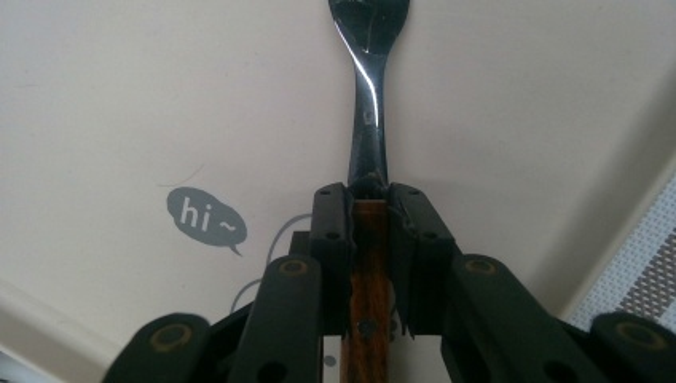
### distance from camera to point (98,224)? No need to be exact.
about 0.14 m

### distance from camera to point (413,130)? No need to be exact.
about 0.11 m

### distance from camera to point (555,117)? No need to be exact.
about 0.10 m

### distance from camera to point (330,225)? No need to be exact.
about 0.07 m

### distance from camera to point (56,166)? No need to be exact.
about 0.13 m

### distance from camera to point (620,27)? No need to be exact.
about 0.09 m

